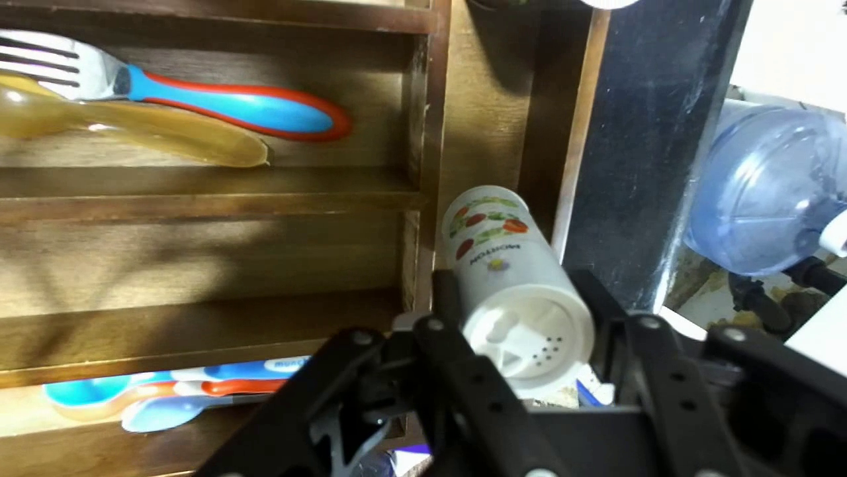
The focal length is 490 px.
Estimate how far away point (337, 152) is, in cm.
23.2
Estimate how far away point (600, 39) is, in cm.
20.6
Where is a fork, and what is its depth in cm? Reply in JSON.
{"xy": [69, 65], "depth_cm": 18.7}
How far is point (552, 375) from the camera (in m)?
0.145
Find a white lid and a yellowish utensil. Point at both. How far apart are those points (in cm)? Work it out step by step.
White lid: pixel (527, 326), depth ≈ 14.3 cm
Yellowish utensil: pixel (175, 131), depth ≈ 20.2 cm
Offset across the image ≈ 15.2 cm
Depth offset = 20.2 - 14.3 = 5.9 cm
Distance = √(offset across the image² + depth offset²) = √(15.2² + 5.9²) = 16.3 cm
